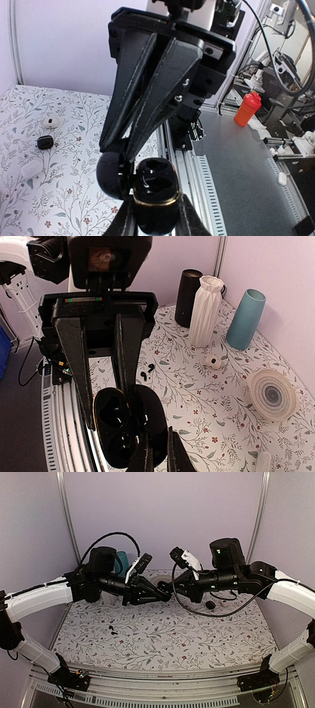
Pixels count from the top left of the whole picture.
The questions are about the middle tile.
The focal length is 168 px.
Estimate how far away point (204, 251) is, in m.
0.662
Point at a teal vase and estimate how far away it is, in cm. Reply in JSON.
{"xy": [246, 319], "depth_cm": 47.8}
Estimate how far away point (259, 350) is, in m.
0.573
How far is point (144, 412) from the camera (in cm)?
9.1
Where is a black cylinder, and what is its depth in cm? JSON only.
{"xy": [189, 290], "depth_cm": 52.2}
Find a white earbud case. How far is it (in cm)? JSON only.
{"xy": [214, 361], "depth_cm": 51.8}
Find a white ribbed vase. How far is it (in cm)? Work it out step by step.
Pixel: (206, 309)
Edges: (192, 308), (217, 315)
Size in pixels = sqrt((217 - 192)^2 + (315 - 308)^2) = 26 px
Physical size ≈ 7.7 cm
Distance from the camera = focal length * physical size / size in pixels = 168 * 7.7 / 26 = 49.8 cm
